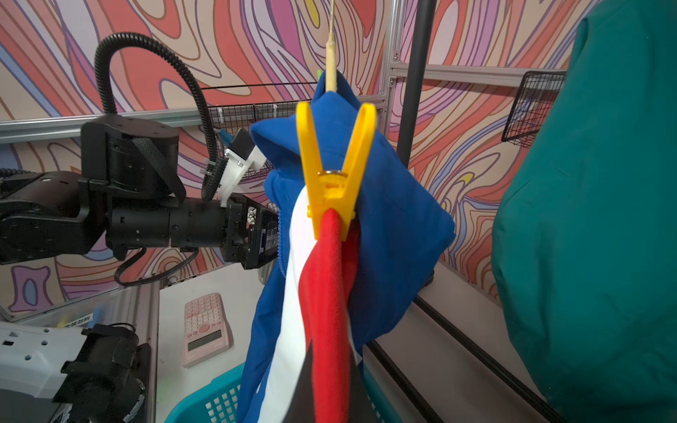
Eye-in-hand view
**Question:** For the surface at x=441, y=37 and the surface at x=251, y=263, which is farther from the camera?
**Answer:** surface at x=441, y=37

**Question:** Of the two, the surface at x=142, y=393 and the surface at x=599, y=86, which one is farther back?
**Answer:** surface at x=142, y=393

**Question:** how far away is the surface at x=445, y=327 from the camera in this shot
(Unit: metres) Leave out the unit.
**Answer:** 0.505

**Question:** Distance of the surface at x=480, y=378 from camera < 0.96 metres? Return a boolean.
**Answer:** true

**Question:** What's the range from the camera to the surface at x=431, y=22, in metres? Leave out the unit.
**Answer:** 0.295

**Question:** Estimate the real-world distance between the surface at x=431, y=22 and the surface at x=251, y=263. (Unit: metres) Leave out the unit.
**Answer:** 0.351

